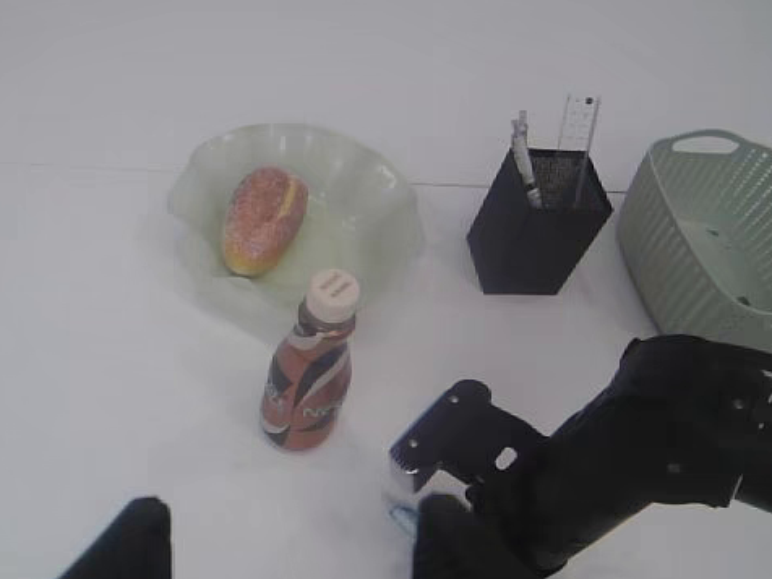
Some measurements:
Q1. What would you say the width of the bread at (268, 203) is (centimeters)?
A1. Approximately 6.0 centimeters

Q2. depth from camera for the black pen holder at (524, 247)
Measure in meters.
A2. Approximately 0.665 meters

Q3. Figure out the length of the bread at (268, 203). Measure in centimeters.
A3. Approximately 9.7 centimeters

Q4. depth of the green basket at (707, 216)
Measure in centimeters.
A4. Approximately 80.2 centimeters

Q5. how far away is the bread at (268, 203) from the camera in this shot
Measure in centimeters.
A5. Approximately 66.2 centimeters

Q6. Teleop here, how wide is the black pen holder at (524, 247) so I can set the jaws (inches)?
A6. Approximately 3.7 inches

